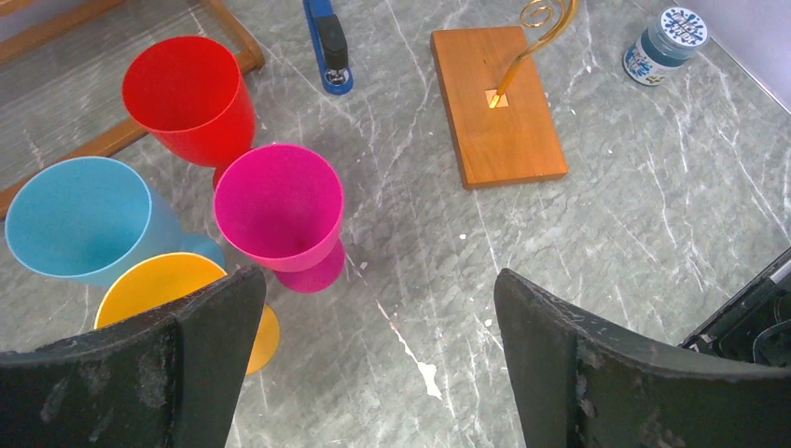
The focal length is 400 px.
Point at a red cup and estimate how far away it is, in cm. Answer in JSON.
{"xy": [185, 95], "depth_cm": 33.3}
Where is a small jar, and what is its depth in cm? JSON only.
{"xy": [673, 36], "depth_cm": 46.8}
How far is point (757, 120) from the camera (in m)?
0.528
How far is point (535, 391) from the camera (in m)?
0.106
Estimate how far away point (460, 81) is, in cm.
48.2
